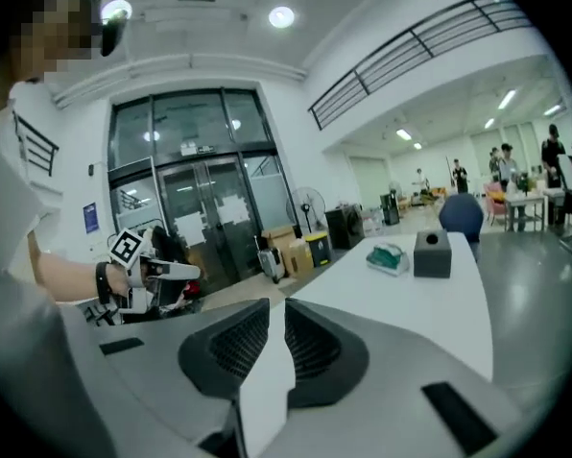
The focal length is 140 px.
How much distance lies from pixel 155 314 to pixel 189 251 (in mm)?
1227

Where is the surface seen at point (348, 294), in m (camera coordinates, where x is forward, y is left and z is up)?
(0.454, -0.217, -0.223)

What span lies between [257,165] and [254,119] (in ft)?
4.231

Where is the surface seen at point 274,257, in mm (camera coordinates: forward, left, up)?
(2201, 169, -446)

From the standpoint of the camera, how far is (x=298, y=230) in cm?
331.8

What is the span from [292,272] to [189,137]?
3241mm

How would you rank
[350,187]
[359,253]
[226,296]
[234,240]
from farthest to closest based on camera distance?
[350,187], [234,240], [226,296], [359,253]

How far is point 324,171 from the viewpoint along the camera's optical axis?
11.266 feet

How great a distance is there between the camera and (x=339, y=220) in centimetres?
283.6

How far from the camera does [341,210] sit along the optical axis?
2.755 m

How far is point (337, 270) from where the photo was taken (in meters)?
0.645

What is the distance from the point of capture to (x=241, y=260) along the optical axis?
104.71 inches

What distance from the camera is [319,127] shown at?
3.368 meters

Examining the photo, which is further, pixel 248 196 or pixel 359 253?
pixel 248 196

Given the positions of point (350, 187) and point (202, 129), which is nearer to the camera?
point (202, 129)

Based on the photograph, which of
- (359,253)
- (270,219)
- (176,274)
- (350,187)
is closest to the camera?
(176,274)

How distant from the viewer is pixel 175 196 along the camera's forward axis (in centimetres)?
212.5

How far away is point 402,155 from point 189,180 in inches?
285.49

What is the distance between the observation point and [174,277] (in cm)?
22.5

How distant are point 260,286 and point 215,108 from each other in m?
3.907

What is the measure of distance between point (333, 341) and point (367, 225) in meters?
3.646

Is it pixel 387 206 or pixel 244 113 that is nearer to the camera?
pixel 244 113

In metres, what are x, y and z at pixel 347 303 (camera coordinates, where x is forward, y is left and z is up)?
(0.409, -0.196, -0.234)
